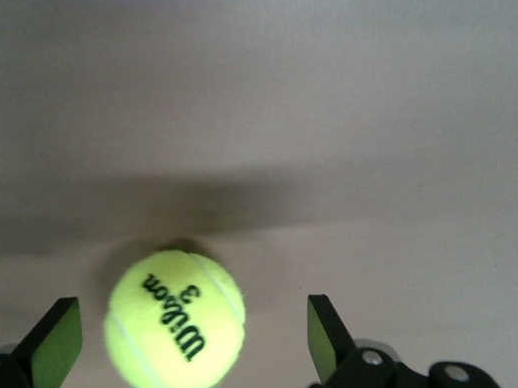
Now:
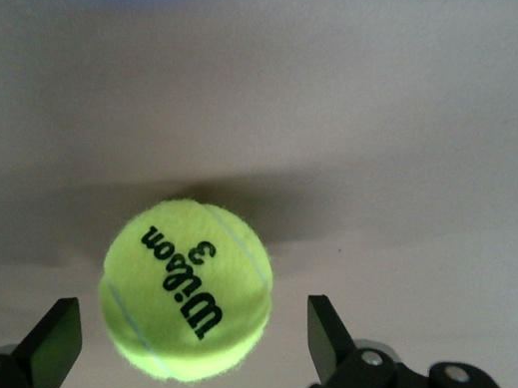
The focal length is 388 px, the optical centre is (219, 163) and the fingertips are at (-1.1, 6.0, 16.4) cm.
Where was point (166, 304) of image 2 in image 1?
[162, 336]
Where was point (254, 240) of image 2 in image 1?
[229, 283]
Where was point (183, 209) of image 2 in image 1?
[173, 260]
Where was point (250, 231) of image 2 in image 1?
[226, 275]
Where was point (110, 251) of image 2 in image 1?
[115, 292]
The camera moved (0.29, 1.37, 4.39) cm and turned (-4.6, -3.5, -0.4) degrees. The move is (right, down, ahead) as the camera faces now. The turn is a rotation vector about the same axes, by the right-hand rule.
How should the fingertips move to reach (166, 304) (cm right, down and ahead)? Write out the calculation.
Same point in image 1: (162, 336)
Lens distortion: small
Without the rotation = (162, 336) rotated by (4.6, 3.5, 0.4) degrees = (186, 299)
Parallax in x = 186 - 166 = 20 px
Pixels from centre = 186 - 219 = -33 px
Depth = (focal length · move right - pixels from centre · move ahead) / parallax = (388 · 0.29 - (-33) · 4.39) / 20 = (112.52 - (-144.87)) / 20 = 257.39 / 20 = 12.9 cm
Right of the camera = (x - centre x) · depth / focal length = (166 - 219) · 12.9 / 388 = -1.8 cm
Down from the camera = (y - centre y) · depth / focal length = (304 - 163) · 12.9 / 388 = 4.7 cm
Offset = (right, down, depth) - fingertips = (-1.8, 4.7, 12.9) - (-1.1, 6.0, 16.4) = (-0.7, -1.3, -3.5) cm
Is that point where the fingertips would close? maybe
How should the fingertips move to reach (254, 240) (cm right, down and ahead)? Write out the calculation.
Same point in image 1: (229, 283)
Lens distortion: small
Without the rotation = (229, 283) rotated by (4.6, 3.5, 0.4) degrees = (252, 250)
Parallax in y = 250 - 240 = 10 px
Pixels from centre = 250 - 163 = 87 px
Depth = (focal length · move down - pixels from centre · move ahead) / parallax = (388 · 1.37 - 87 · 4.39) / 10 = (531.56 - 381.93) / 10 = 149.63 / 10 = 15.0 cm
Right of the camera = (x - centre x) · depth / focal length = (254 - 219) · 15.0 / 388 = 1.4 cm
Down from the camera = (y - centre y) · depth / focal length = (240 - 163) · 15.0 / 388 = 3.0 cm
Offset = (right, down, depth) - fingertips = (1.4, 3.0, 15.0) - (-1.1, 6.0, 16.4) = (2.5, -3.0, -1.4) cm
Is that point where the fingertips would close? no
